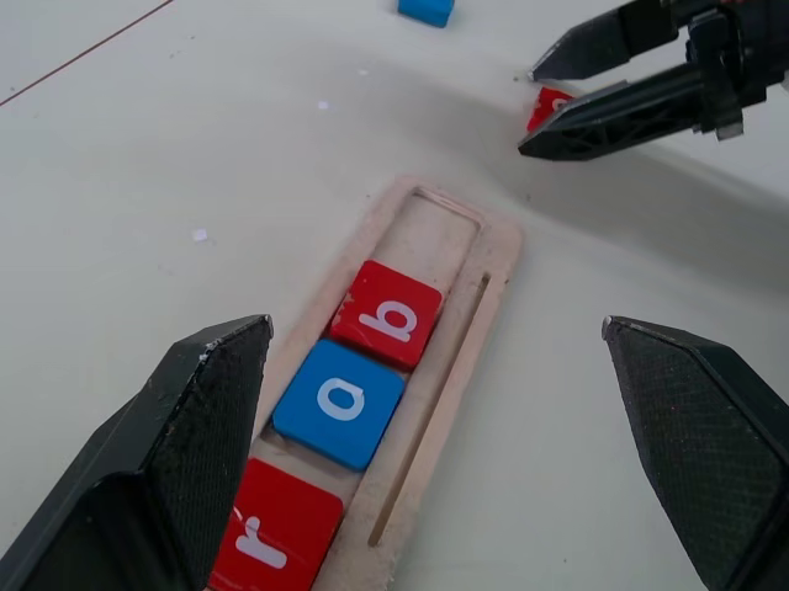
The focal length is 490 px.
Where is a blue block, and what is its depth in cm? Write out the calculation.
Location: (340, 399)
Endpoints: (315, 449), (362, 356)
Size in pixels = sqrt((362 - 315)^2 + (449 - 356)^2) = 104 px
True size ≈ 3.2 cm
Depth = focal length * true size / size in pixels = 490 * 3.2 / 104 = 15.1 cm
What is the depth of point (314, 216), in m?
0.20
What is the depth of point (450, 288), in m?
0.18
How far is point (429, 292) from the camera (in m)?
0.17
